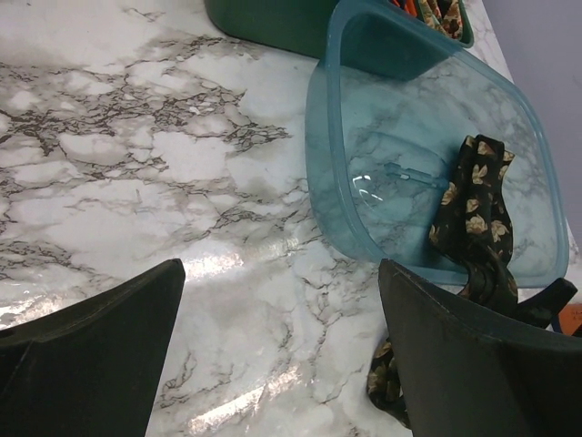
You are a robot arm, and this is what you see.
Which is the more faraway one, the point at <243, 57> or the bin at pixel <346, 172>?
Answer:
The point at <243, 57>
How far away from the viewer does the point at <220, 23> sit?
Answer:
12 in
i need the depth for the point at <224, 37>
Answer:
13 in
Would the point at <75, 167> be farther from the viewpoint than the point at <527, 255>? Return a boolean.
Answer:
False
Estimate how far from the lens the point at <189, 102> is.
Answer:
11 in
How far does the point at <531, 233> sit from the bin at pixel <346, 172>?
Answer:
18 in
Estimate depth: the point at <531, 233>.
Answer:
21 in
